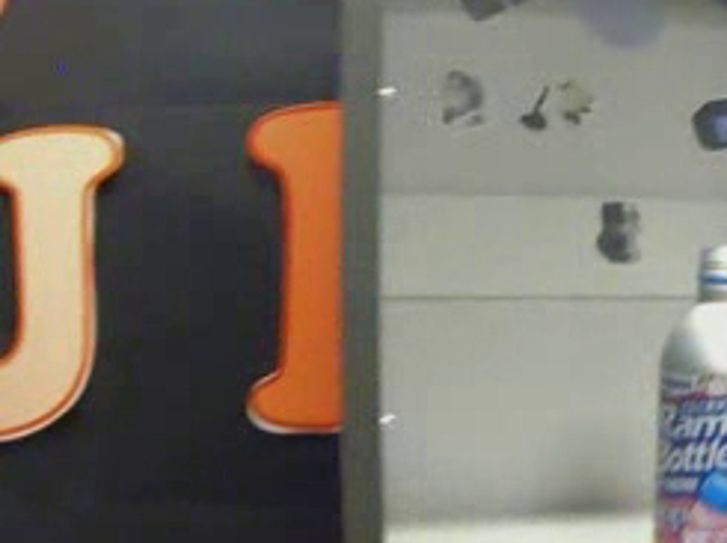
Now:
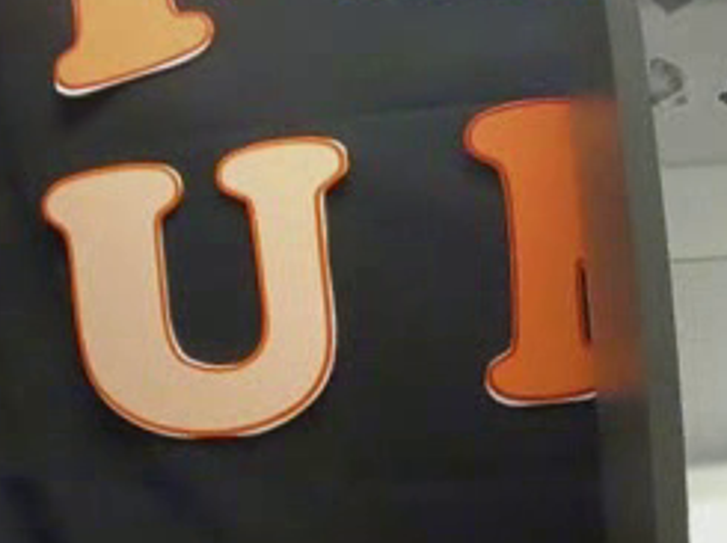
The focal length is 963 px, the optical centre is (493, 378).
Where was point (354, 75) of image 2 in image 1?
[143, 62]
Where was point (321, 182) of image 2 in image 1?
[92, 175]
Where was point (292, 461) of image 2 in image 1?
[44, 470]
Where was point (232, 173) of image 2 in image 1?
[1, 158]
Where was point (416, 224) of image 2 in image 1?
[188, 228]
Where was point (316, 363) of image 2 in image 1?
[71, 369]
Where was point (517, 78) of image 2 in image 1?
[313, 79]
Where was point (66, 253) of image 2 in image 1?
out of view
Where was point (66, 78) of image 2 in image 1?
out of view
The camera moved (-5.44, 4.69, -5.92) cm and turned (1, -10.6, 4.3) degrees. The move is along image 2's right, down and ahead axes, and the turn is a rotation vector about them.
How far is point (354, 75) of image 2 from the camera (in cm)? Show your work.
Same point in image 1: (143, 62)
Lens distortion: too large to triangulate
Depth: about 89.9 cm
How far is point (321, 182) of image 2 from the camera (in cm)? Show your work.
Same point in image 1: (92, 175)
Lens distortion: too large to triangulate
Depth: about 90.0 cm
